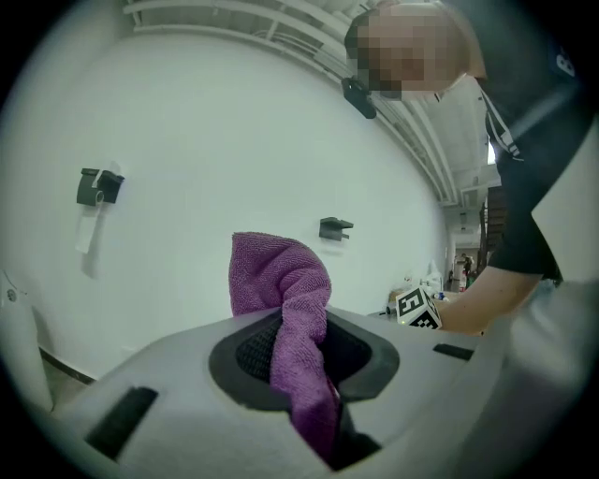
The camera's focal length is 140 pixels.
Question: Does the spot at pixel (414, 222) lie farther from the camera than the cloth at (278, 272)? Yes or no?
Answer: Yes

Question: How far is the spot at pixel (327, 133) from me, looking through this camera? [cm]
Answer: Approximately 83.5cm

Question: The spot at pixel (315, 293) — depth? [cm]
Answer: Approximately 9.7cm

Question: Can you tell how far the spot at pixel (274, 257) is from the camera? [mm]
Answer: Approximately 108mm

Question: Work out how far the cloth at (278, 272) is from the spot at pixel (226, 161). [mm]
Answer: Approximately 640mm

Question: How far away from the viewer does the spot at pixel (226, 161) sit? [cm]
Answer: Approximately 53.7cm

